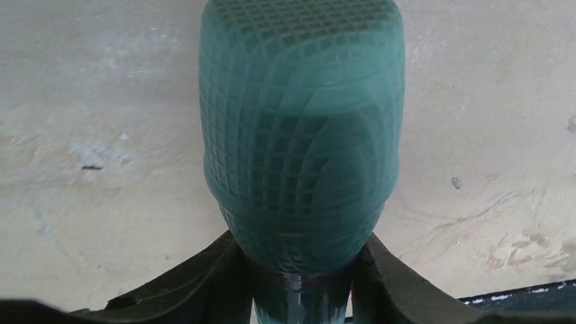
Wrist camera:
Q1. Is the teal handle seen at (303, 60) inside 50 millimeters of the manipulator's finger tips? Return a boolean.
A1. false

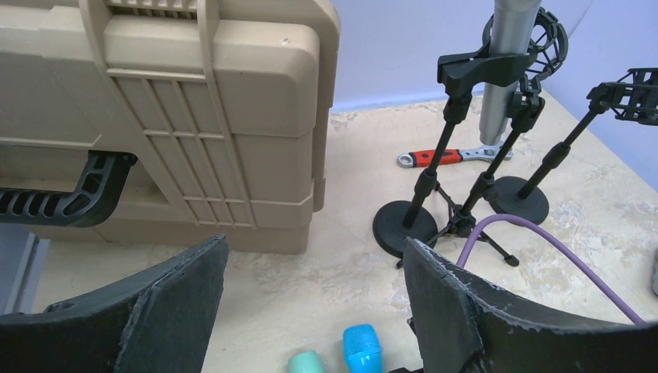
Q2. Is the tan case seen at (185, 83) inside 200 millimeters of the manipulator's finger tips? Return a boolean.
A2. true

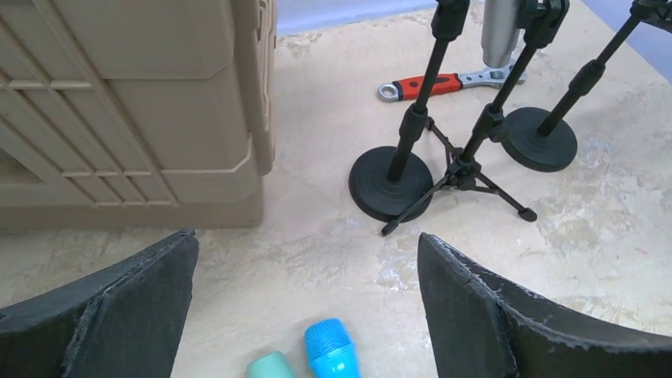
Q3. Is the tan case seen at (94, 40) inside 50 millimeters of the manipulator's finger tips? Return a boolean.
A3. false

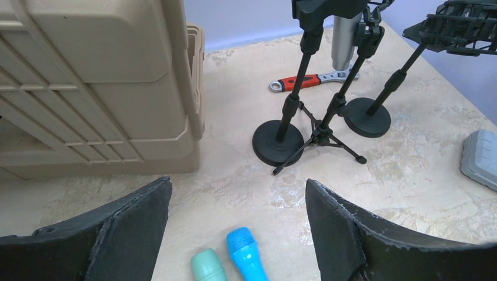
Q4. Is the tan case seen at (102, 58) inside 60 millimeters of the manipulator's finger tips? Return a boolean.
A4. false

